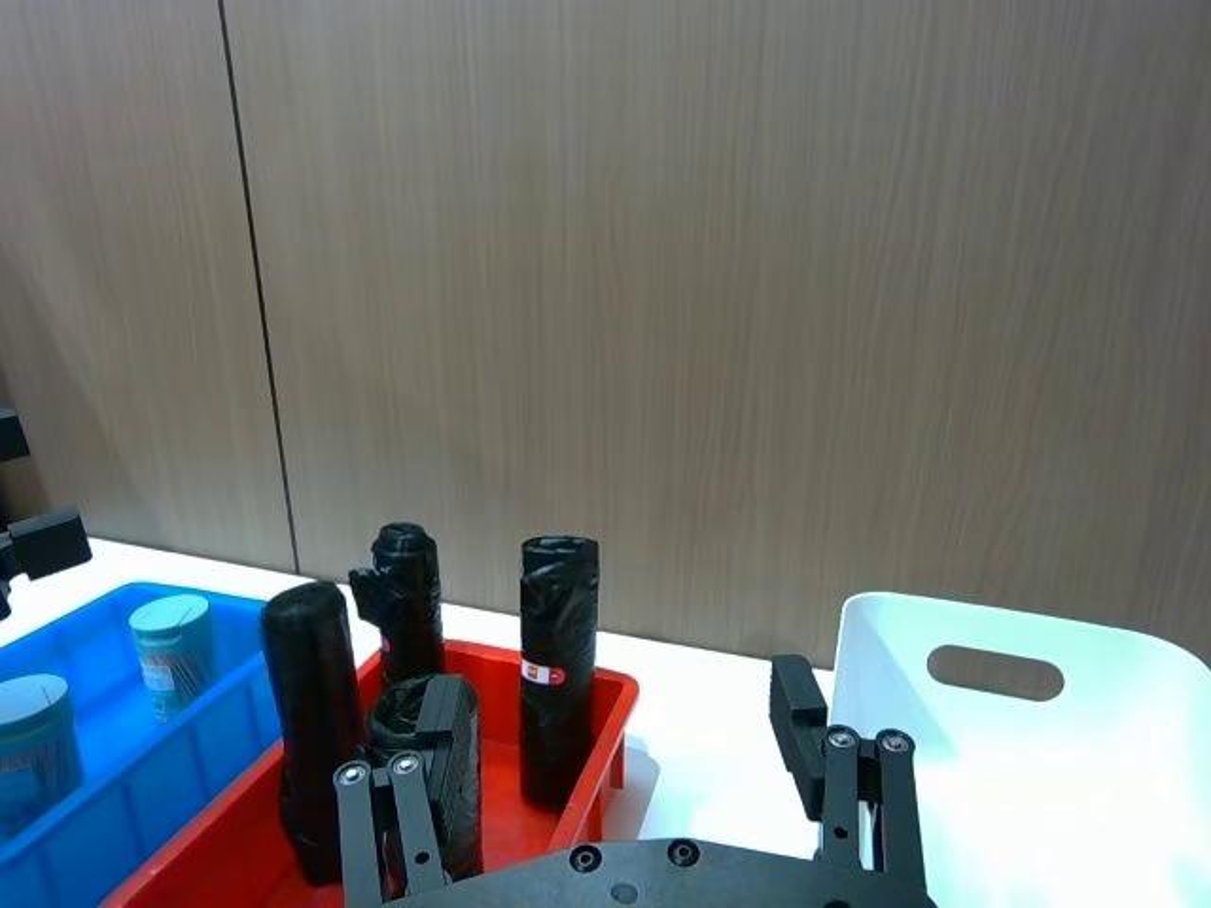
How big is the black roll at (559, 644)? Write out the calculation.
True size: about 16.3 cm
Edge pixels: (559, 536), (559, 806)
Apparent size = 806 - 536 = 270 px
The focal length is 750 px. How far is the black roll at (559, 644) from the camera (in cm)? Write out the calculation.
Distance from the camera = focal length * true size / apparent size = 750 * 16.3 / 270 = 45.3 cm
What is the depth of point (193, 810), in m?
0.436
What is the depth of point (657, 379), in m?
0.570
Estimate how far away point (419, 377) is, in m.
0.633
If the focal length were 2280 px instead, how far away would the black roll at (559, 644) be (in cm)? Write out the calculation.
Distance from the camera = focal length * true size / apparent size = 2280 * 16.3 / 270 = 137.6 cm
